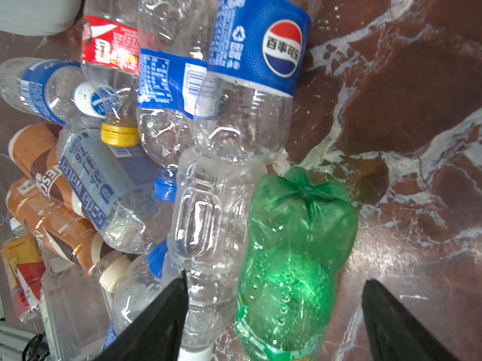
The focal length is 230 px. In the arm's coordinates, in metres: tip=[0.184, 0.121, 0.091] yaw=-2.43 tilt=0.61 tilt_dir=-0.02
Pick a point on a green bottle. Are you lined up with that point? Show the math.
Green bottle: pixel (293, 253)
Going straight down, the gripper lands at: (294, 259)
Gap right in the picture ≈ -0.001 m
Gap up in the picture ≈ 0.002 m
Picture right, in the arm's axes = (cos(yaw), sin(yaw)) = (cos(-2.43), sin(-2.43)) = (-0.757, -0.653)
Picture up, in the arm's axes = (-sin(yaw), cos(yaw)) = (0.653, -0.757)
Move = gap right · picture right + gap up · picture up = -0.001 · (-0.757, -0.653) + 0.002 · (0.653, -0.757) = (0.002, -0.001) m
Target = tip + move = (0.184, 0.121) + (0.002, -0.001) = (0.186, 0.120) m
Length of the move = √(0.002² + (-0.001)²) = 0.002 m
Lined up (within 0.02 m)? 0.002 < 0.02, so yes
